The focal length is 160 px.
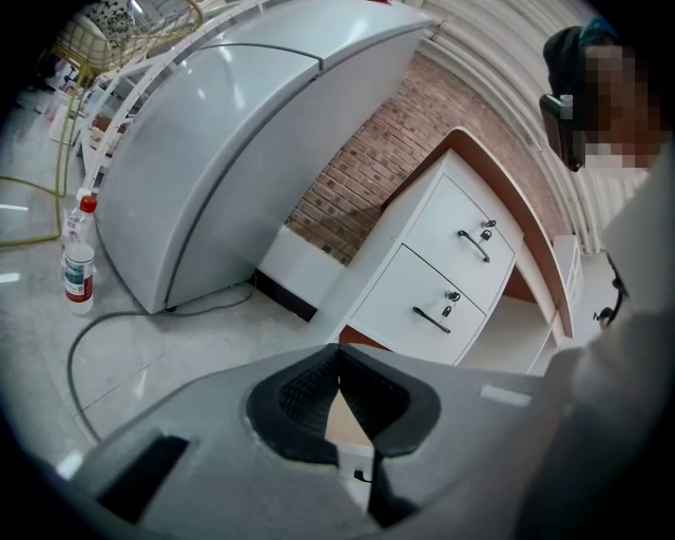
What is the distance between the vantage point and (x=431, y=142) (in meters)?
0.802

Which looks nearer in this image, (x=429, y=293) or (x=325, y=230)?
(x=429, y=293)

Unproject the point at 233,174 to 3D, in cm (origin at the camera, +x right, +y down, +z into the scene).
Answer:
(-21.9, -19.3, 27.4)

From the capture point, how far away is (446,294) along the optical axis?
29.6cm

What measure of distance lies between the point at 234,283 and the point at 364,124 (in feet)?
3.697

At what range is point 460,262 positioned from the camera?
0.959ft

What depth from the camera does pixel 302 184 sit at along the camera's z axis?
2.110 feet

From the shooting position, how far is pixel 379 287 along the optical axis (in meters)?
0.293

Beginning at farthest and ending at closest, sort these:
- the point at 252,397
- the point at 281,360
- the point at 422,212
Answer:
the point at 422,212 > the point at 281,360 > the point at 252,397

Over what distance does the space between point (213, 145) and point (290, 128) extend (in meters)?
0.212

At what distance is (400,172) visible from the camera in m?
0.811

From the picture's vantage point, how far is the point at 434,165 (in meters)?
0.326

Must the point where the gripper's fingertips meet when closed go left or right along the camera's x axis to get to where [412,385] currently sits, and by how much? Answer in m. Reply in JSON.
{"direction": "right", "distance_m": 0.024}

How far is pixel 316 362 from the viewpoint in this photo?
8.0 cm

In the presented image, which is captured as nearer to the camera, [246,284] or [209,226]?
[209,226]

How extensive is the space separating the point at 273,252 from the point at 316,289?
0.942 ft

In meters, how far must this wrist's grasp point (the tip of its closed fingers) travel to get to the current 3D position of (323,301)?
0.701

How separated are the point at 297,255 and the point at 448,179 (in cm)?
67.6

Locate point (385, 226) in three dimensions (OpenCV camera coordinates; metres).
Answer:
(0.148, -0.124, 0.477)

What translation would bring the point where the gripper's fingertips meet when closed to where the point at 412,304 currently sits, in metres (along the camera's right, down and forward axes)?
(0.142, 0.023, 0.186)

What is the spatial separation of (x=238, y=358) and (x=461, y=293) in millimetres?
571

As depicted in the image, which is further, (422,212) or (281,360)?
(422,212)

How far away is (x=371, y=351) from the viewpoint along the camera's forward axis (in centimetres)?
9.2

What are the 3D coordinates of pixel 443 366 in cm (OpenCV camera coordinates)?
(5.5, 5.2, 6.5)

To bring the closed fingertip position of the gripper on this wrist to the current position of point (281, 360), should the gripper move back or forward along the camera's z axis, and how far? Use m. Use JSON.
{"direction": "back", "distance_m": 0.031}

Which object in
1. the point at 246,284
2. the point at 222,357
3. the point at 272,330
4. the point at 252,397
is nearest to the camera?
the point at 252,397

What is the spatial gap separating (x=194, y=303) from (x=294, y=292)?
0.455 m
